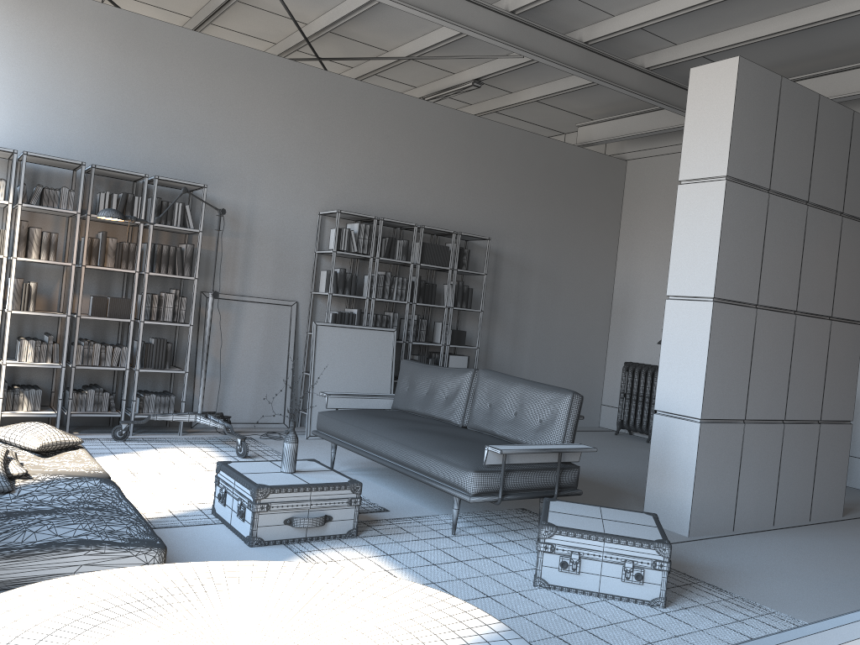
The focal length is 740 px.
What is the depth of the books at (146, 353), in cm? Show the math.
Endpoints: (147, 342), (144, 368)
True size ~ 23.3 cm
Size in pixels = sqrt((147 - 144)**2 + (368 - 342)**2) = 26 px
Depth = focal length * true size / size in pixels = 740 * 23.3 / 26 = 663.2 cm
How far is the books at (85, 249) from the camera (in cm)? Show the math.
Endpoints: (87, 237), (85, 265)
True size ~ 23.5 cm
Size in pixels = sqrt((87 - 85)**2 + (265 - 237)**2) = 28 px
Depth = focal length * true size / size in pixels = 740 * 23.5 / 28 = 621.1 cm
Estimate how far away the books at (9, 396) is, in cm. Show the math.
Endpoints: (10, 386), (7, 411)
True size ~ 21.1 cm
Size in pixels = sqrt((10 - 7)**2 + (411 - 386)**2) = 25 px
Depth = focal length * true size / size in pixels = 740 * 21.1 / 25 = 624.6 cm
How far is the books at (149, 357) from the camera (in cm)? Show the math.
Endpoints: (150, 342), (147, 368)
True size ~ 23.5 cm
Size in pixels = sqrt((150 - 147)**2 + (368 - 342)**2) = 26 px
Depth = focal length * true size / size in pixels = 740 * 23.5 / 26 = 668.8 cm
